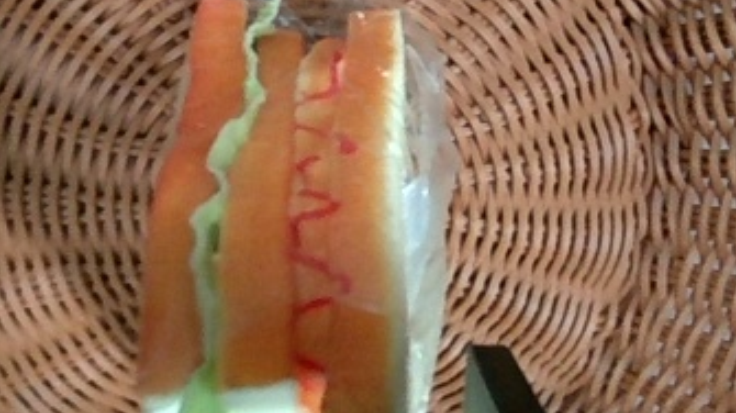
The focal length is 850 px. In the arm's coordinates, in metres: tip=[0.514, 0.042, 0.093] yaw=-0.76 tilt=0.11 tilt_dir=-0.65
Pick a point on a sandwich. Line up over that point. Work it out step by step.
Sandwich: pixel (288, 253)
Spot straight below the gripper: (221, 363)
Error right in the picture ≈ 0.011 m
Error up in the picture ≈ 0.027 m
Picture right, in the arm's axes = (cos(yaw), sin(yaw)) = (cos(-0.76), sin(-0.76)) = (0.725, -0.689)
Picture up, in the arm's axes = (-sin(yaw), cos(yaw)) = (0.689, 0.725)
Move = error right × picture right + error up × picture up = 0.011 × (0.725, -0.689) + 0.027 × (0.689, 0.725) = (0.027, 0.012) m
New position = tip + move = (0.514, 0.042) + (0.027, 0.012) = (0.541, 0.054) m
Length of the move = √(0.027² + 0.012²) = 0.030 m
Lined up before the move (within 0.02 m)? 0.030 ≥ 0.02, so no
